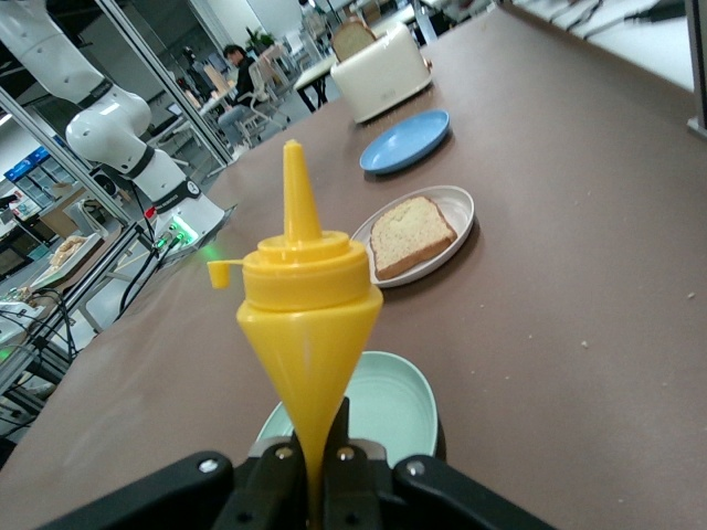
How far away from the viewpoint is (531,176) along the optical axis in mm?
574

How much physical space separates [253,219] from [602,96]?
767 mm

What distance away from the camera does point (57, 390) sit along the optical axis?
879 mm

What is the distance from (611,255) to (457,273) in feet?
0.526

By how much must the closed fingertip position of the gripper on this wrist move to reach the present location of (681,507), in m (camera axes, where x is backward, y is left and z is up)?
(-0.083, -0.199, -0.080)

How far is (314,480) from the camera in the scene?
125 mm

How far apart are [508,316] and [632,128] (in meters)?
0.324

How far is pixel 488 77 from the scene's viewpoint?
0.943 metres

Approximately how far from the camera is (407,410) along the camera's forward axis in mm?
389

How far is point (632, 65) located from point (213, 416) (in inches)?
31.40

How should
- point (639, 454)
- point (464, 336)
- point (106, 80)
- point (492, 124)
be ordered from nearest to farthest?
point (639, 454) < point (464, 336) < point (492, 124) < point (106, 80)

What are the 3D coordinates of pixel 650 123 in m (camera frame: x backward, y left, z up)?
(-0.526, -0.365, 0.179)

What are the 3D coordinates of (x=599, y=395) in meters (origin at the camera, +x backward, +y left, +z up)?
(-0.316, -0.181, -0.096)

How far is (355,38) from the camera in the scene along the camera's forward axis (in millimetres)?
1086

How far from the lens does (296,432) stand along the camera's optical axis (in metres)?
0.125

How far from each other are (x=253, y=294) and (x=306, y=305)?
16mm

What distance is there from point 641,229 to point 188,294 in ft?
2.653

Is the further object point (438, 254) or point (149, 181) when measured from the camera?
point (149, 181)

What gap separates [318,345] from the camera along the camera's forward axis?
0.373ft

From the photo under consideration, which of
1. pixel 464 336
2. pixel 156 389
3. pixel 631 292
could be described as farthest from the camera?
pixel 156 389

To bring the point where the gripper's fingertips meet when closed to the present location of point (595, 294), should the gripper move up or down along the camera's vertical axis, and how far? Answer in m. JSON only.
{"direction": "up", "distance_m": 0.035}

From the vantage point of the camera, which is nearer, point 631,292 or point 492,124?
point 631,292

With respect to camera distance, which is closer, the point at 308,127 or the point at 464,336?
the point at 464,336

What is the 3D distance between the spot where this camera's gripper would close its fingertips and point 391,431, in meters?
0.239

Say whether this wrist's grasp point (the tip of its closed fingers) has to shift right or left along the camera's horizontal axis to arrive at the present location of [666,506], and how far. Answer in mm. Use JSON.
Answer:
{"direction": "right", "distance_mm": 194}

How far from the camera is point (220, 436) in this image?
50.7cm

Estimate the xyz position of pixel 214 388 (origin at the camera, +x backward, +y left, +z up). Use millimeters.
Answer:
(-591, 196, -168)
